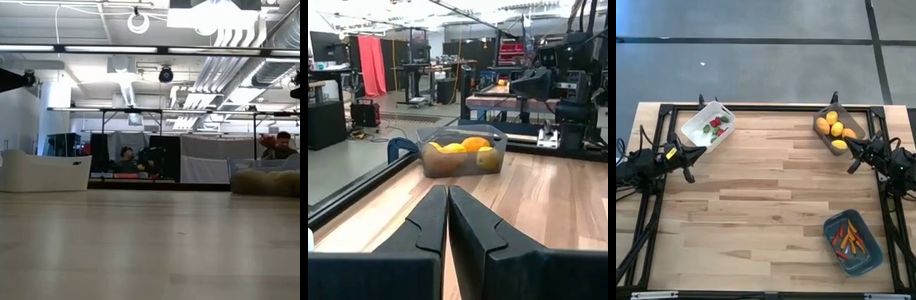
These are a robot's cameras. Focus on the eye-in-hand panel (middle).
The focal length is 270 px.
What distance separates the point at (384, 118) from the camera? Approximately 5.04 m.
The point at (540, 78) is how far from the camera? Approximately 0.55 m.
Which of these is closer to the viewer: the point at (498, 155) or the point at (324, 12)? The point at (498, 155).
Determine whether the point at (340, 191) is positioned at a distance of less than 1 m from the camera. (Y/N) N.
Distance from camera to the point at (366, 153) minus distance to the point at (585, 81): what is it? Approximately 2.81 m.
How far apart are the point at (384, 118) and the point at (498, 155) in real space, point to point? Approximately 4.71 m.
